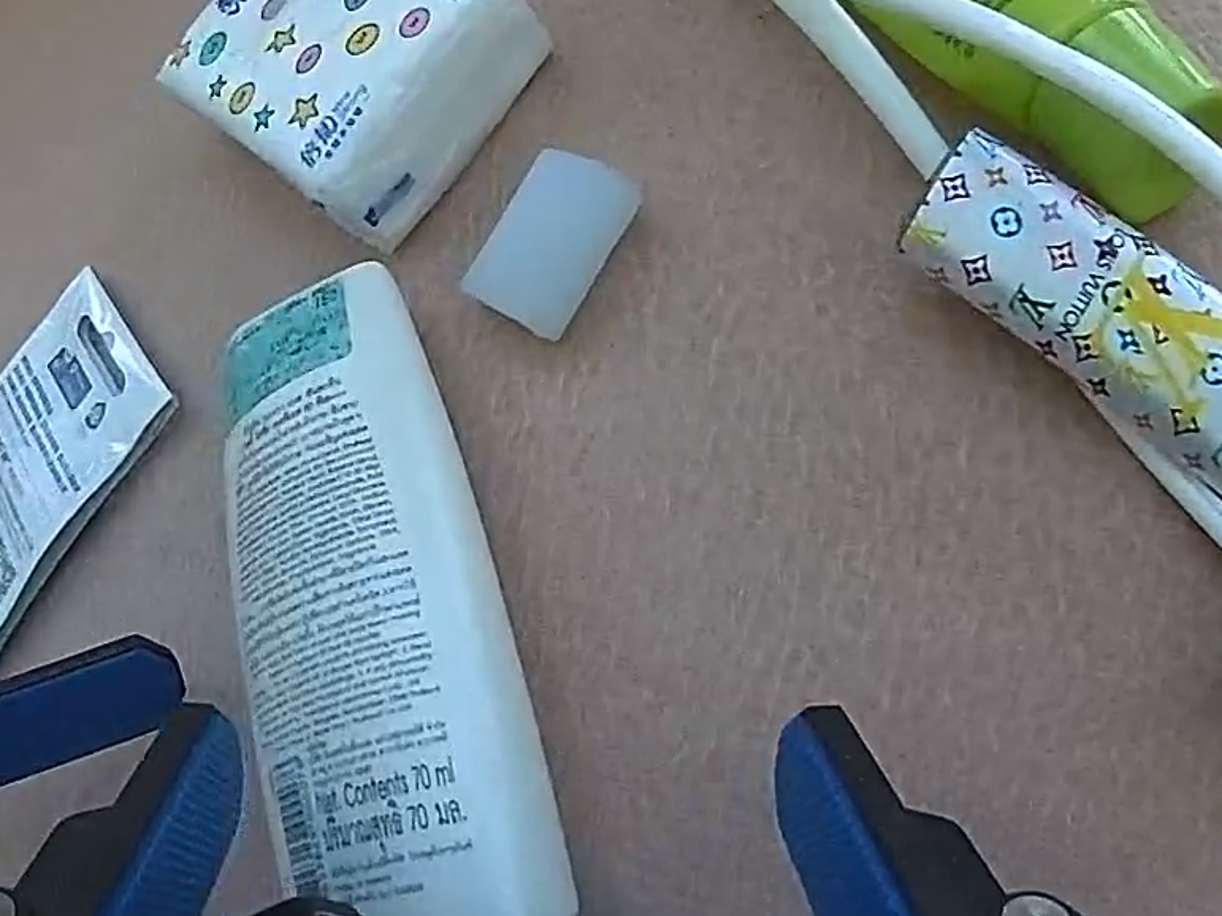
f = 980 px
<question>If the star-patterned tissue pack and the white roller massager swapped places, would the star-patterned tissue pack look smaller to the camera afterward?
[1] yes [2] no</question>
<answer>2</answer>
<question>If detections are sorted by top-left-origin y in descending order, which comes first, the star-patterned tissue pack or the translucent cap near <552, 240>?
[1] the translucent cap [2] the star-patterned tissue pack</question>
<answer>1</answer>
<question>Would a student be correct in claiming the camera is closer to the white roller massager than to the star-patterned tissue pack?
[1] yes [2] no</question>
<answer>1</answer>
<question>Which would need the larger protective sleeve, the star-patterned tissue pack or the translucent cap near <552, 240>?
[1] the star-patterned tissue pack [2] the translucent cap</question>
<answer>1</answer>
<question>If a fog effect that thickens with distance were added to this image, which of the patterned tube near <1119, 335> or the flat printed packet near <34, 461> would look more washed out?
[1] the flat printed packet [2] the patterned tube</question>
<answer>1</answer>
<question>If you moved each item into the custom-cut foam slot meant for the other, which would refuse to go in, the translucent cap near <552, 240> or the star-patterned tissue pack?
[1] the star-patterned tissue pack [2] the translucent cap</question>
<answer>1</answer>
